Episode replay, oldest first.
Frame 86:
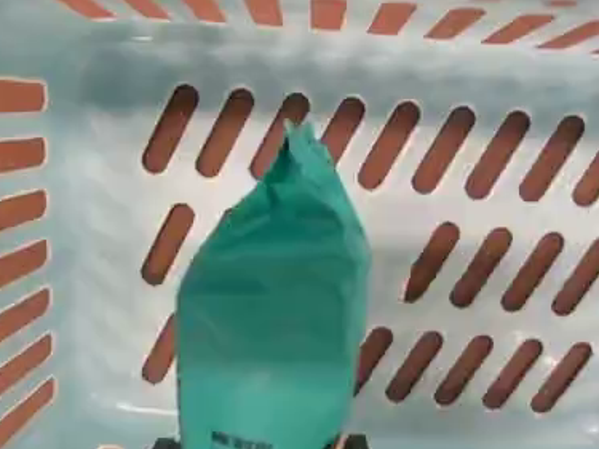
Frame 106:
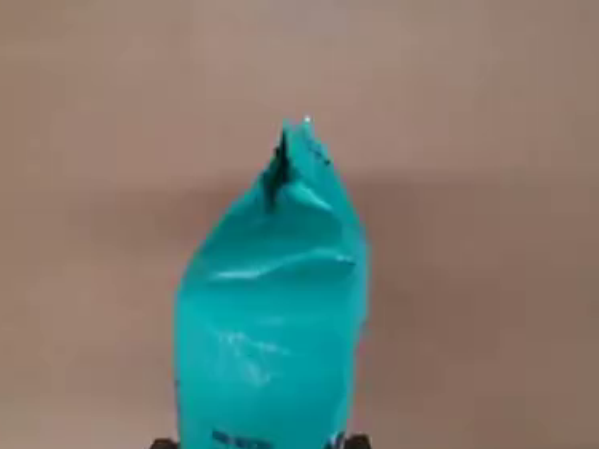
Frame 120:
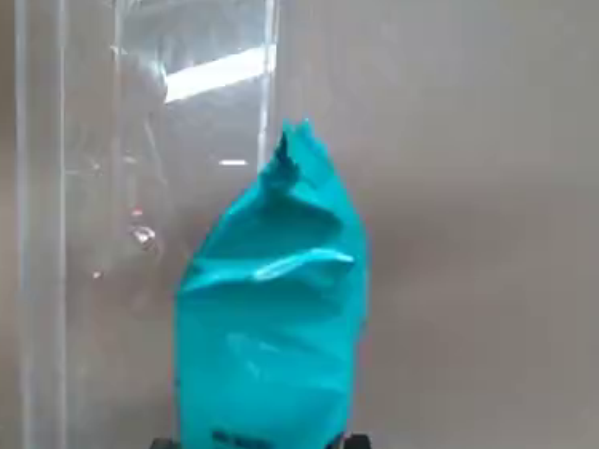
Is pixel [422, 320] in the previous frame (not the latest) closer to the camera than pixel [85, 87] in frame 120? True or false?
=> false
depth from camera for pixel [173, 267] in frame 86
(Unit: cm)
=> 26.1 cm
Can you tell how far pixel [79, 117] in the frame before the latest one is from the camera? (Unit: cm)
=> 30.4 cm
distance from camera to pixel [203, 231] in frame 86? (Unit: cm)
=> 25.8 cm
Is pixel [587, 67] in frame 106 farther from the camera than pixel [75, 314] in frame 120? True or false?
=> true
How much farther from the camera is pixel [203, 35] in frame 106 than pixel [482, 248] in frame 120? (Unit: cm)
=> 7.6 cm
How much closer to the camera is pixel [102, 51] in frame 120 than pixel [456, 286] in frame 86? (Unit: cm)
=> 4.7 cm
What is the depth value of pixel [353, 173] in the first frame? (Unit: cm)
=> 25.3 cm
